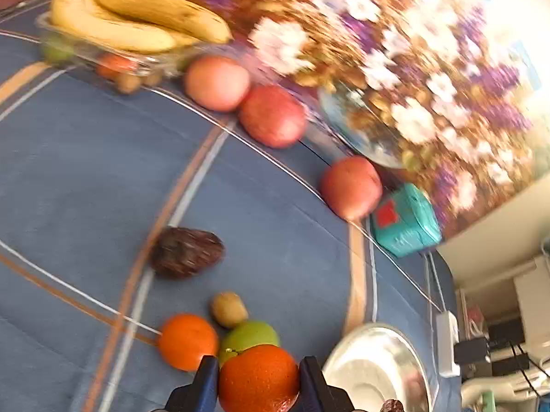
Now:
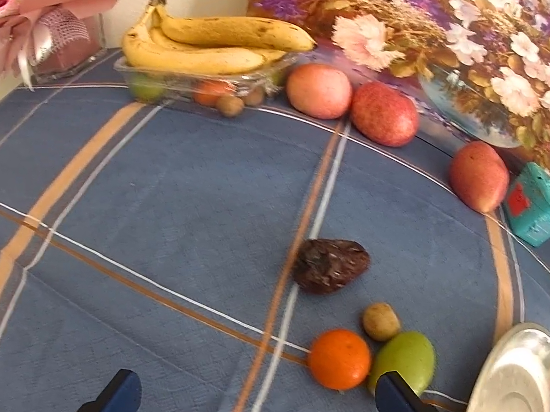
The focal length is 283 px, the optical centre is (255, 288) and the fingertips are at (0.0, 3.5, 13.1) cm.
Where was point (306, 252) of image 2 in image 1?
[164, 238]
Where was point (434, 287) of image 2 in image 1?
[286, 282]
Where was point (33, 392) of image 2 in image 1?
out of view
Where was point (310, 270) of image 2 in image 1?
[166, 257]
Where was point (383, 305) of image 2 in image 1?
[232, 295]
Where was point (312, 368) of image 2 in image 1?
[163, 349]
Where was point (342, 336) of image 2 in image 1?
[190, 320]
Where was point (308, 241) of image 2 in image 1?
[168, 228]
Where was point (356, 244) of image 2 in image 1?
[213, 236]
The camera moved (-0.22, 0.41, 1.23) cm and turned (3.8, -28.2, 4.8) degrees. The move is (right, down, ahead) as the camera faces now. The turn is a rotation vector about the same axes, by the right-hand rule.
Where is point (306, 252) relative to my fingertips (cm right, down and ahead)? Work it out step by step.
Same point in image 1: (164, 238)
Lens distortion: small
Without the rotation = (164, 238) rotated by (-3.8, 28.2, -4.8) degrees = (304, 261)
Parallax in y = 261 - 252 = 9 px, too small to triangulate
Estimated depth ≈ 17.1 cm
Right of the camera = (x - centre x) · depth / focal length = (306 - 255) · 17.1 / 283 = 3.1 cm
Down from the camera = (y - centre y) · depth / focal length = (252 - 288) · 17.1 / 283 = -2.2 cm
Offset = (right, down, depth) - fingertips = (3.1, -2.2, 17.1) - (0.0, 3.5, 13.1) = (3.1, -5.7, 4.0) cm
Is that point where the fingertips would close? no
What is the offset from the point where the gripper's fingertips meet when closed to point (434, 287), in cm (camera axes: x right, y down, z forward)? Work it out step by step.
Same point in image 1: (286, 282)
Lens distortion: too large to triangulate
Estimated depth ≈ 19.6 cm
Right of the camera ≈ 14.5 cm
Down from the camera ≈ -0.1 cm
Offset = (right, down, depth) - fingertips = (14.5, -0.1, 19.6) - (0.0, 3.5, 13.1) = (14.5, -3.6, 6.5) cm
Is that point where the fingertips would close? no
